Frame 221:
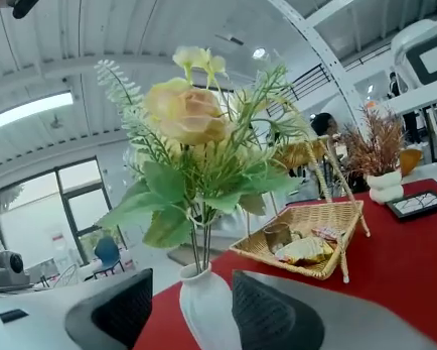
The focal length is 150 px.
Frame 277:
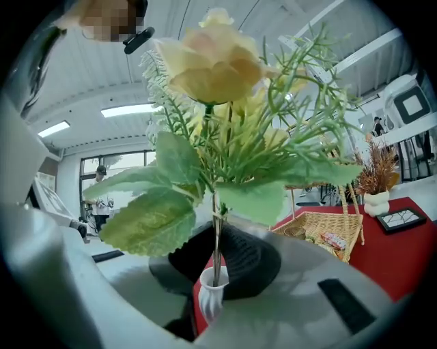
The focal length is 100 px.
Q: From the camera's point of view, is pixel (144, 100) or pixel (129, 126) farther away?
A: Pixel (129, 126)
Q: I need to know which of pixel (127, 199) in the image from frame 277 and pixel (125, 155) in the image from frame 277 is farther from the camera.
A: Pixel (125, 155) in the image from frame 277
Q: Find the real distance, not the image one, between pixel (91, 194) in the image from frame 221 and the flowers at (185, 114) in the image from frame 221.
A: 11.4 feet
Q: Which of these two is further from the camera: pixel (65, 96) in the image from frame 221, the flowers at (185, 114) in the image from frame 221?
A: Pixel (65, 96) in the image from frame 221
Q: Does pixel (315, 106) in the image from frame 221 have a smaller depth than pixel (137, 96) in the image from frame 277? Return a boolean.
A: False
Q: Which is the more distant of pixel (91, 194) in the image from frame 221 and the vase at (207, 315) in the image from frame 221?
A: Pixel (91, 194) in the image from frame 221
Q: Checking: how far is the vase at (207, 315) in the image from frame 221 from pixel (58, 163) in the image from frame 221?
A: 12.3 feet
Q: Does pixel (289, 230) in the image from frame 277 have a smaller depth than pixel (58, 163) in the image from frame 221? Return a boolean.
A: True
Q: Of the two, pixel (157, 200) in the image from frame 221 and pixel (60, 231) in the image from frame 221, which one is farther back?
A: Pixel (60, 231) in the image from frame 221
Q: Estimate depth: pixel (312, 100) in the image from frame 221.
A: 15.3 feet
